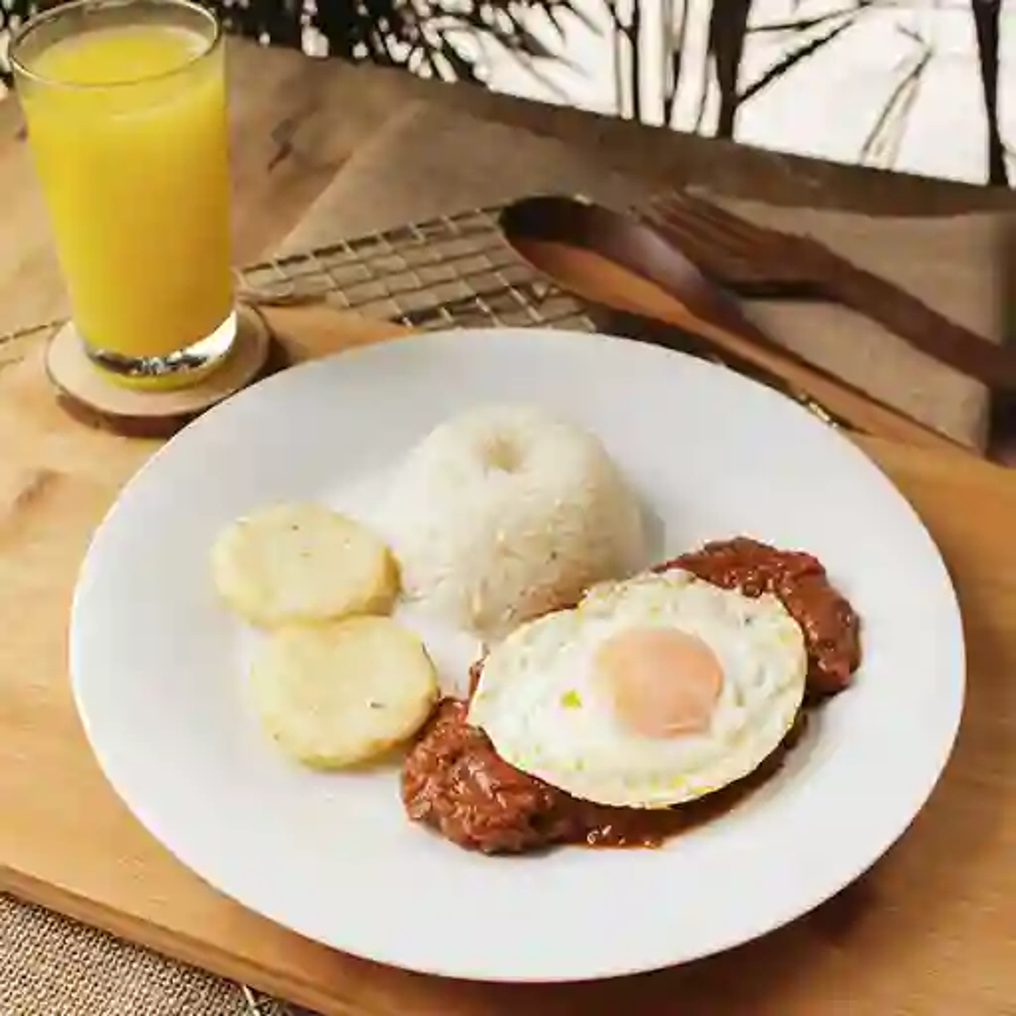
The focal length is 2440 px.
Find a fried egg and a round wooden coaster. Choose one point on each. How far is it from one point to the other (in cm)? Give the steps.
Fried egg: pixel (643, 689), depth ≈ 75.3 cm
Round wooden coaster: pixel (153, 403), depth ≈ 91.2 cm
Difference across the image ≈ 19.8 cm
Depth difference = 91.2 − 75.3 = 15.9 cm
Distance = √(difference across the image² + depth difference²) = √(19.8² + 15.9²) = 25.4 cm
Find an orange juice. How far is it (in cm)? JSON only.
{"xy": [133, 181], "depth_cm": 87.7}
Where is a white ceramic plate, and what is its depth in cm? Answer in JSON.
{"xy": [358, 822], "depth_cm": 73.6}
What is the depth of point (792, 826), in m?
0.723
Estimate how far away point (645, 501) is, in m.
0.859
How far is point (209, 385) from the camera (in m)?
0.928
